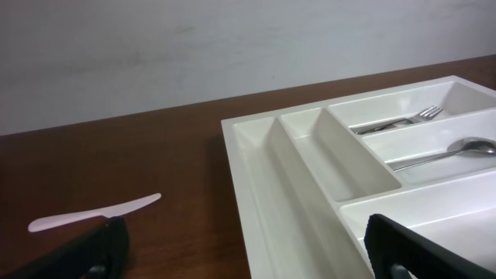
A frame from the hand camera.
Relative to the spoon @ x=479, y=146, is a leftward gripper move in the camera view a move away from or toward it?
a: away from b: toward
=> a
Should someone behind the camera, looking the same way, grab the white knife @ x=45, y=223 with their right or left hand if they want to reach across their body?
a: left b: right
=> b
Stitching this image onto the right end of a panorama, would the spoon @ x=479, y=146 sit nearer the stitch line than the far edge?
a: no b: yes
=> a
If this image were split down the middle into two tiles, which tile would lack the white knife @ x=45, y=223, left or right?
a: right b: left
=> a
